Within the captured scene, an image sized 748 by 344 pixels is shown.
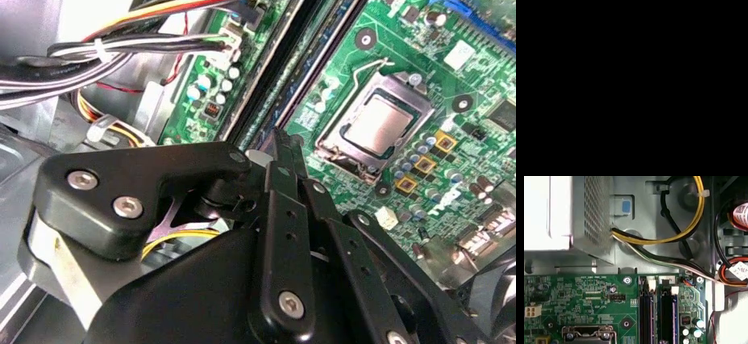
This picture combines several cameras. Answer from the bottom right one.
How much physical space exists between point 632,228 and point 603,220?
0.261ft

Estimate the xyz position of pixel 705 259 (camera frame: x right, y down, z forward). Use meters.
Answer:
(0.074, 0.000, 0.227)

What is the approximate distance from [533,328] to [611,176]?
16.5 centimetres

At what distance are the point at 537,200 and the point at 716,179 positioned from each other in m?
0.204

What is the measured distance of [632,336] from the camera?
212mm

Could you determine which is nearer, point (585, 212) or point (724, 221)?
point (585, 212)

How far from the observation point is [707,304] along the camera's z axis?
0.730ft

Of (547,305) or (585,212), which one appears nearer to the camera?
(585,212)

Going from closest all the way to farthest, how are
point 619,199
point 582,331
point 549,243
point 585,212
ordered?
point 549,243, point 585,212, point 582,331, point 619,199

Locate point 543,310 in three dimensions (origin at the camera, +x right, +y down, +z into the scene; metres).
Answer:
(-0.093, 0.050, 0.213)

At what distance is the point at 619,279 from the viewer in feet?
0.708

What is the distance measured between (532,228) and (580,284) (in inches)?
5.77

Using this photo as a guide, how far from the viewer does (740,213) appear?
6.36 inches

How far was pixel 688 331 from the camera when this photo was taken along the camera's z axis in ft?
0.659

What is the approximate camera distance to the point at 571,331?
208 millimetres

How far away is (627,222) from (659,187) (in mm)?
49

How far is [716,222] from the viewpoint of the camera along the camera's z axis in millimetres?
164

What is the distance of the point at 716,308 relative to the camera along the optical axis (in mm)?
218

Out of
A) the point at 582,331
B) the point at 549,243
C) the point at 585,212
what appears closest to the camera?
the point at 549,243

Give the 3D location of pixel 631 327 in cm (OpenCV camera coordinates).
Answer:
(-0.4, 6.8, 21.2)

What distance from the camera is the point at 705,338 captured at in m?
0.210

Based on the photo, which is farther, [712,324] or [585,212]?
[712,324]

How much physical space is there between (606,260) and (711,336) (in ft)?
0.470
